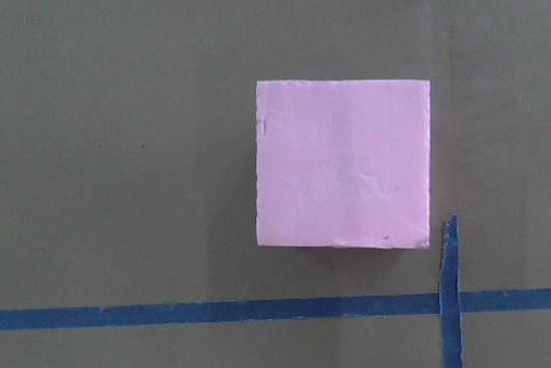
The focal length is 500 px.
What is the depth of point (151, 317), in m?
0.237
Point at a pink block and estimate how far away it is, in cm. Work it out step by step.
Position in the image: (345, 146)
Opposite edges: (257, 164), (428, 164)
Size in the image = 428 − 257 = 171 px
Real size ≈ 6.0 cm
Depth = focal length × real size / size in the image = 500 × 6.0 / 171 = 17.5 cm
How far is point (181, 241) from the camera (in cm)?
23.7
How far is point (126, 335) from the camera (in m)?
0.239
